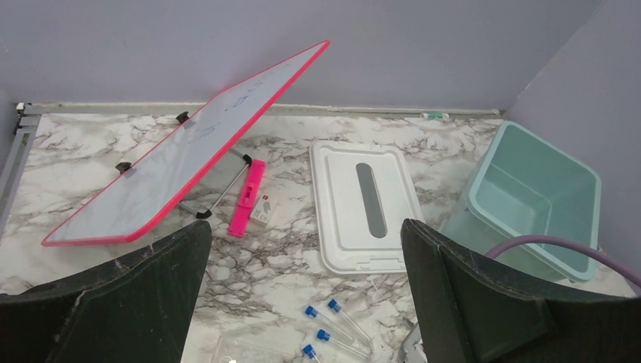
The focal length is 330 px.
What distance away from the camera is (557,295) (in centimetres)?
6.3

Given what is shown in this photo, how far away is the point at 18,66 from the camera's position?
1.804 feet

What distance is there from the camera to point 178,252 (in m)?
0.112

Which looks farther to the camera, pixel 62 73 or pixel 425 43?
pixel 425 43

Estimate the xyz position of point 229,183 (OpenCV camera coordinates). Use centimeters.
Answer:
(-17.0, -0.4, 59.2)

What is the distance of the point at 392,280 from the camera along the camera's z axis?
558 mm

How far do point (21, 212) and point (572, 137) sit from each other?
112.8 centimetres

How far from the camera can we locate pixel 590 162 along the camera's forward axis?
2.523 feet

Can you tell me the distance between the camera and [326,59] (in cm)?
68.4

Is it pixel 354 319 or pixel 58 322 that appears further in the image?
pixel 354 319

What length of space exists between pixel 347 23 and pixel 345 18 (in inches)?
0.48

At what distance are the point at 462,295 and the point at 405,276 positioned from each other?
509 millimetres

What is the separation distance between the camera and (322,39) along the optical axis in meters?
0.640

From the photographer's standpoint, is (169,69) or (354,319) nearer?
(354,319)

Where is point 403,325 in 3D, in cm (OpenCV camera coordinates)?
(12.6, 22.2, 51.7)

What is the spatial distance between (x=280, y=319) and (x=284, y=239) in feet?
0.427

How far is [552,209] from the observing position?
69.0 centimetres
